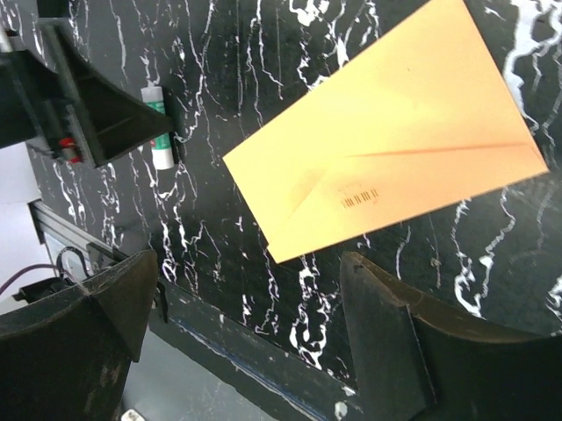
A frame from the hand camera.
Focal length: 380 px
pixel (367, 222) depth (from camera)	28 centimetres
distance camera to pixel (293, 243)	33 centimetres
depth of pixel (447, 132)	23 centimetres
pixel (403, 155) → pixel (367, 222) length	6 centimetres
